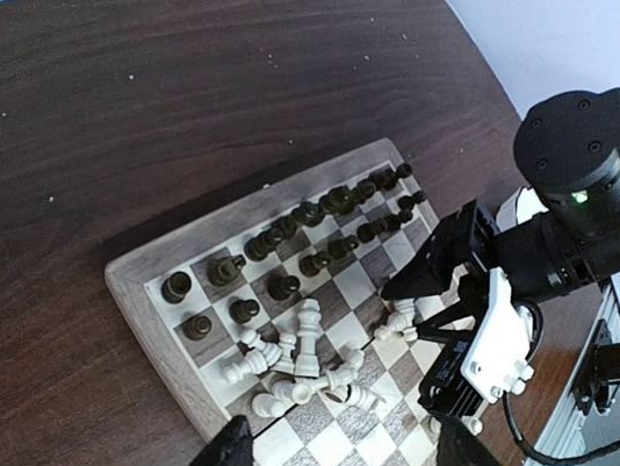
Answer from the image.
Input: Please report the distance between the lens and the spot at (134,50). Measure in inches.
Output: 11.7
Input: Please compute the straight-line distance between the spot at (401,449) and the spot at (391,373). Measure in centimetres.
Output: 6.6
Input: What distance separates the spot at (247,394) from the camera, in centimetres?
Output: 24.1
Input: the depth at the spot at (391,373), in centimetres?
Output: 29.9
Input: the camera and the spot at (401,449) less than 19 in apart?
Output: Yes.
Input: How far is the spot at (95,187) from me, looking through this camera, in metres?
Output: 0.255
